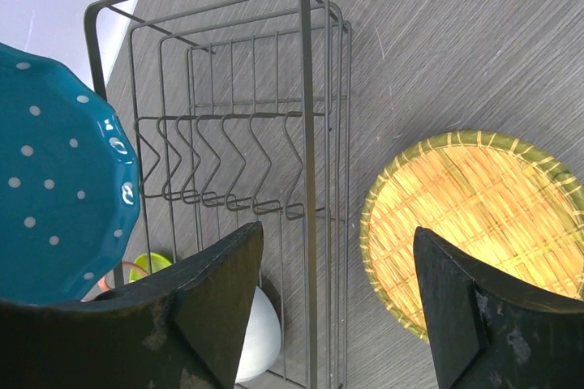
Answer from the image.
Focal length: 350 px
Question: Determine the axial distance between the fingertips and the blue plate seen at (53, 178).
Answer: 10.9 centimeters

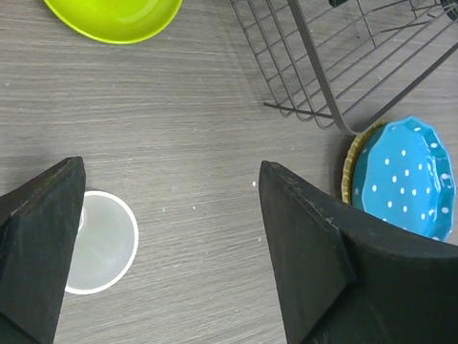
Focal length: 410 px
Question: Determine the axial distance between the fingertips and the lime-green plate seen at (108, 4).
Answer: 24.1 centimeters

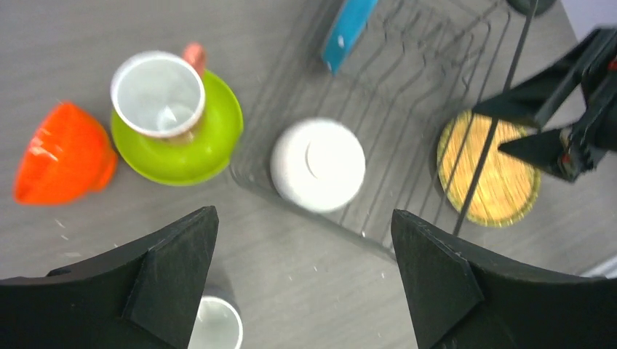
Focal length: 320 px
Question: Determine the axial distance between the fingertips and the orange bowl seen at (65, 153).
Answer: 11.4 centimeters

